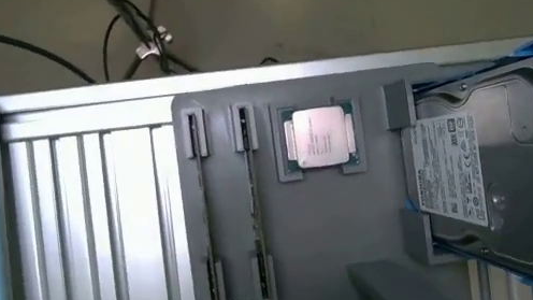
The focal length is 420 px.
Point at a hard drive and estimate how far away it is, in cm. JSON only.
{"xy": [483, 153], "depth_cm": 21.5}
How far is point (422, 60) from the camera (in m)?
0.323
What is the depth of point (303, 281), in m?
0.314
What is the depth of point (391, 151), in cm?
31.5
